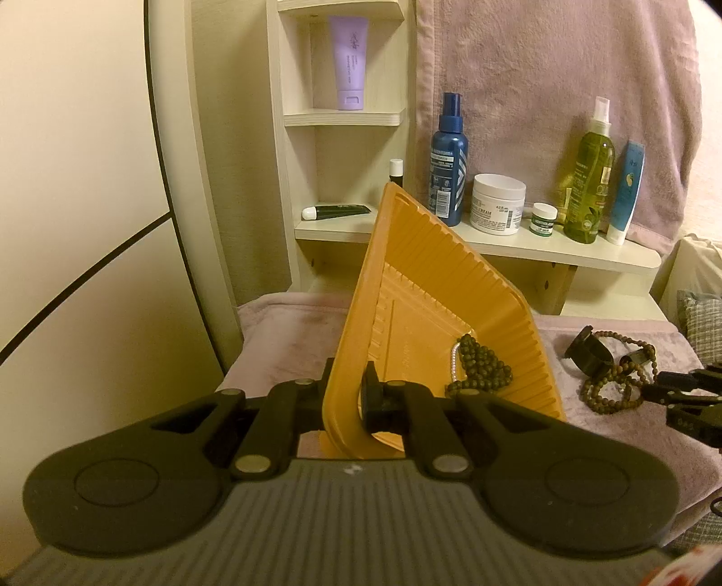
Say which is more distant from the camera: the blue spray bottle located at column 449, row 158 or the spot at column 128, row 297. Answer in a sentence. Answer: Checking the blue spray bottle located at column 449, row 158 against the spot at column 128, row 297, the farther from the camera turns out to be the spot at column 128, row 297.
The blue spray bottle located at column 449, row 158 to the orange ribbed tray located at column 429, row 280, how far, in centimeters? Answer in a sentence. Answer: The distance separating the blue spray bottle located at column 449, row 158 and the orange ribbed tray located at column 429, row 280 is roughly 13.3 centimeters.
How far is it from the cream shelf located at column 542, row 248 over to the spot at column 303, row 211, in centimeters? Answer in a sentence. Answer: The cream shelf located at column 542, row 248 and the spot at column 303, row 211 sit about 28.1 centimeters from each other.
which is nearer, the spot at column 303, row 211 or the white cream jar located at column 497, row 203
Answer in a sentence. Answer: In the comparison between the spot at column 303, row 211 and the white cream jar located at column 497, row 203, the closer to the camera is the white cream jar located at column 497, row 203.
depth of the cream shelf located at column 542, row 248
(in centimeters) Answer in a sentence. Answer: Seen from the camera, the cream shelf located at column 542, row 248 lies at a depth of 33.6 centimeters.
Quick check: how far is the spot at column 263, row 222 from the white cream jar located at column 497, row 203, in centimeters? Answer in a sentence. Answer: A straight line from the spot at column 263, row 222 to the white cream jar located at column 497, row 203 would be 33.8 centimeters long.
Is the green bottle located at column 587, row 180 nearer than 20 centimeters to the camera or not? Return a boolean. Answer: false
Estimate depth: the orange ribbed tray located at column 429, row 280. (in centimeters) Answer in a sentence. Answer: From the viewpoint of this photo, the orange ribbed tray located at column 429, row 280 is 34.5 centimeters away.
